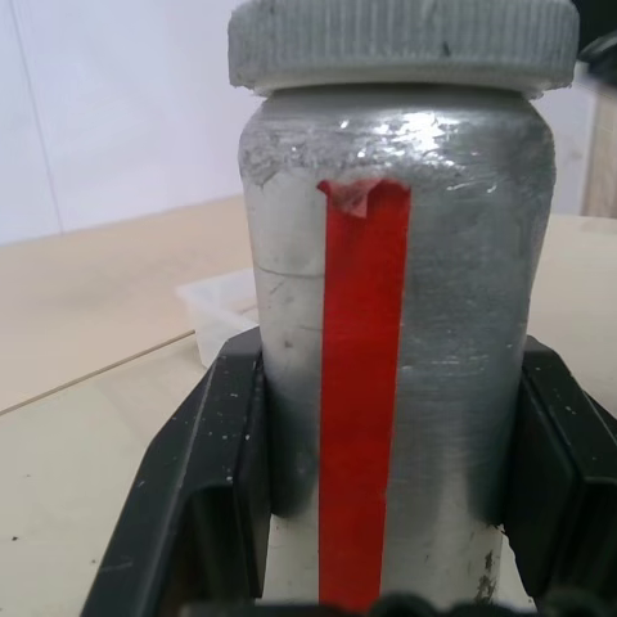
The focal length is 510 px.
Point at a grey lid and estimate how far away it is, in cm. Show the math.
Location: (287, 44)
Opposite edges: (229, 47), (576, 47)
Size in the image = 576 - 229 = 347 px
True size ≈ 4.3 cm
Distance = focal length * true size / size in the image = 510 * 4.3 / 347 = 6.3 cm
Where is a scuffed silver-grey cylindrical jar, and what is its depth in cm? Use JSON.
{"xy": [397, 147], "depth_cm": 5.7}
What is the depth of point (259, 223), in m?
0.07
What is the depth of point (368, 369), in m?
0.06
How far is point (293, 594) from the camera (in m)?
0.08
